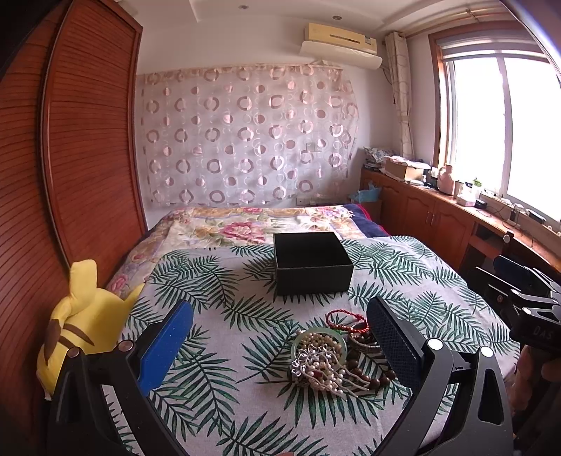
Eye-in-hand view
(1) What's the camera's distance to the surface at (x=331, y=162)?
Solution: 2.15m
(2) For this image, is the surface at (x=382, y=121) less than 0.87m away from the camera? (yes/no)
Solution: No
(3) dist the surface at (x=454, y=229) to the surface at (x=255, y=214)?
Solution: 1.41m
